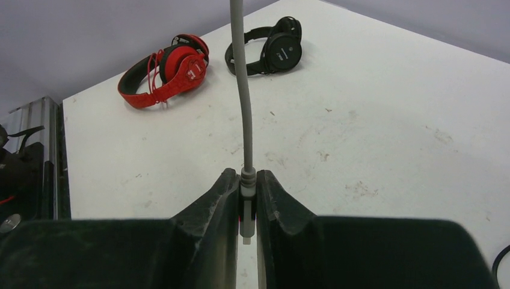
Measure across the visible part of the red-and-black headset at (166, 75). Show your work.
Real size ≈ 19.2 cm
Endpoints: (127, 102), (207, 47)
Apparent size = sqrt((207 - 127)^2 + (102 - 47)^2) = 97 px
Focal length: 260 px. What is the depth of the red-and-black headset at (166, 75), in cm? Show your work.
Depth = focal length * real size / apparent size = 260 * 19.2 / 97 = 51.5 cm
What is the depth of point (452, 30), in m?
0.48
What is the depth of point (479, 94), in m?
0.39
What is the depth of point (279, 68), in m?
0.51
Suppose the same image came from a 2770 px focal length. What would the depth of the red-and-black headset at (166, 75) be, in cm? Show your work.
Depth = focal length * real size / apparent size = 2770 * 19.2 / 97 = 548.3 cm
